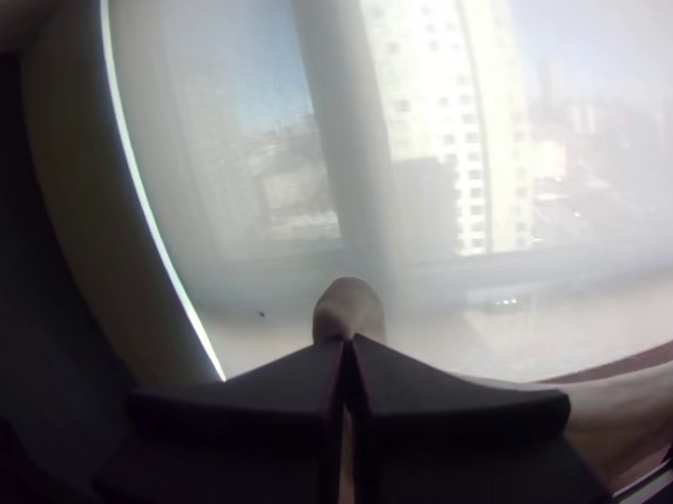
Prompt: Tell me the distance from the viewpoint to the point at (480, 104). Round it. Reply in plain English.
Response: The depth is 53 cm.

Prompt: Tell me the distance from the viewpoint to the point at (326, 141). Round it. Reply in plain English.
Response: The depth is 61 cm.

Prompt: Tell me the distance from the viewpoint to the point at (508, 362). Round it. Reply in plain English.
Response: The depth is 71 cm.

